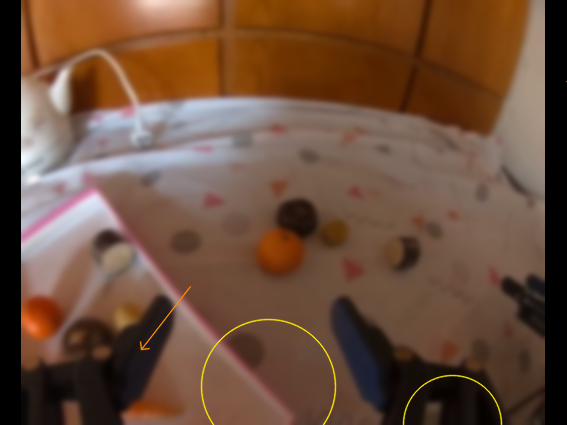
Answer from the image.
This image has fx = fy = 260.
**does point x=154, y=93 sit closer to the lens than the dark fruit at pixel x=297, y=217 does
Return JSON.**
{"value": false}

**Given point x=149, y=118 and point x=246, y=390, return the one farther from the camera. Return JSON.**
{"value": "point x=149, y=118"}

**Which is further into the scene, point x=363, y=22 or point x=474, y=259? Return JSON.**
{"value": "point x=363, y=22"}

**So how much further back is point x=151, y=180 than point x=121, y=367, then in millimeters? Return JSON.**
{"value_mm": 237}

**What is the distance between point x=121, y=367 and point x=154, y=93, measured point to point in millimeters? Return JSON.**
{"value_mm": 471}

